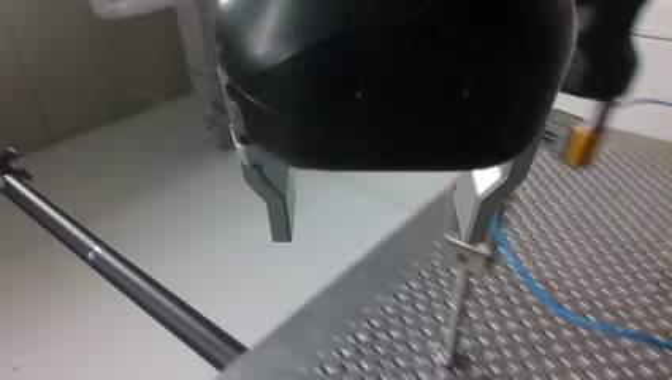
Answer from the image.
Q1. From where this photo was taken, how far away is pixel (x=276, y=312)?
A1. The z-distance from the camera to pixel (x=276, y=312) is 4.5 feet.

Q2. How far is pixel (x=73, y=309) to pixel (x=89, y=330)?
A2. In the real scene, pixel (x=73, y=309) and pixel (x=89, y=330) are separated by 0.4 feet, point to point.

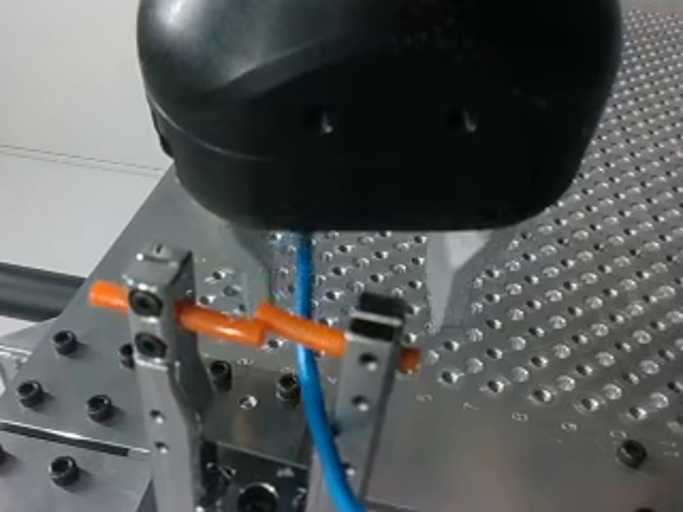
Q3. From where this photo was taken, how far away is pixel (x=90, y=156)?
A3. The z-distance from the camera to pixel (x=90, y=156) is 5.3 feet.

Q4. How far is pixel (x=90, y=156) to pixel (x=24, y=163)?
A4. In the real scene, pixel (x=90, y=156) and pixel (x=24, y=163) are separated by 0.6 feet, point to point.

